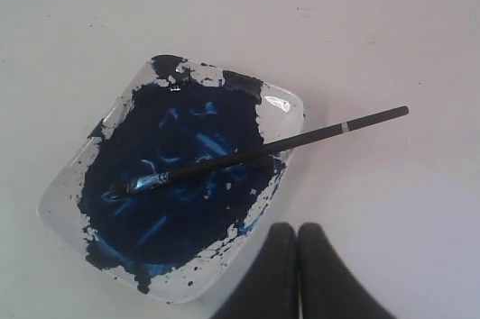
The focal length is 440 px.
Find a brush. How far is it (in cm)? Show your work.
Position in the image: (139, 185)
Edges: (110, 193), (407, 108)
Apparent size = sqrt((407 - 110)**2 + (193 - 108)**2) = 309 px
Real size ~ 31.4 cm
Depth = focal length * real size / apparent size = 440 * 31.4 / 309 = 44.7 cm
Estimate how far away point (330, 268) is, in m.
0.091
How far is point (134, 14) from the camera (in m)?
0.645
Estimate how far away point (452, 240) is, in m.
0.363
